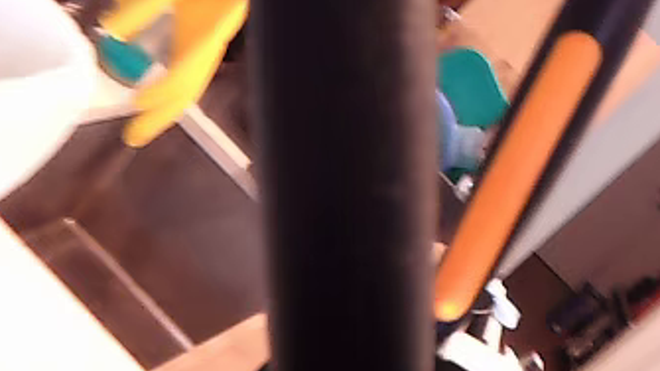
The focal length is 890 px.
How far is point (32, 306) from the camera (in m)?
0.59
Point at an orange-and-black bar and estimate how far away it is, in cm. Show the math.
Location: (588, 42)
Edge pixels: (512, 104), (578, 140)
Size in the image = √((578 − 512)² + (140 − 104)²) = 75 px
True size ≈ 1.9 cm
Depth = focal length × true size / size in the image = 890 × 1.9 / 75 = 22.5 cm
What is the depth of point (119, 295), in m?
1.09
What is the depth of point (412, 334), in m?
0.08
